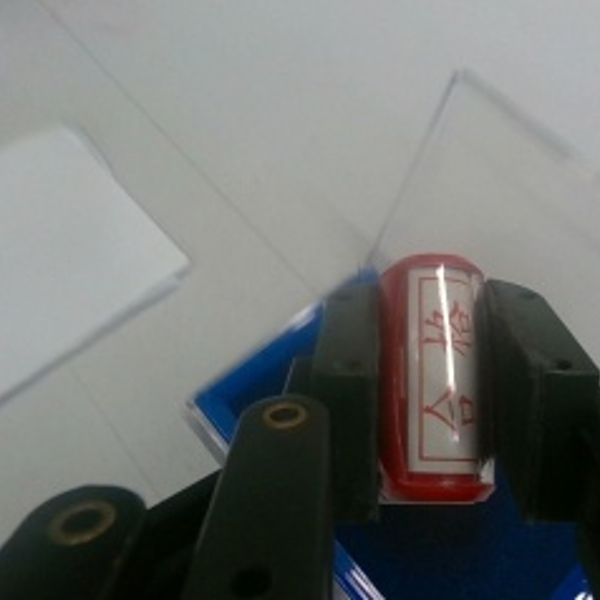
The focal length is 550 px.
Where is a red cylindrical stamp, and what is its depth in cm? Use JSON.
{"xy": [432, 427], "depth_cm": 9.1}
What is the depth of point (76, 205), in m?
0.24
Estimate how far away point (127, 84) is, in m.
0.28
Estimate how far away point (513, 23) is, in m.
0.32
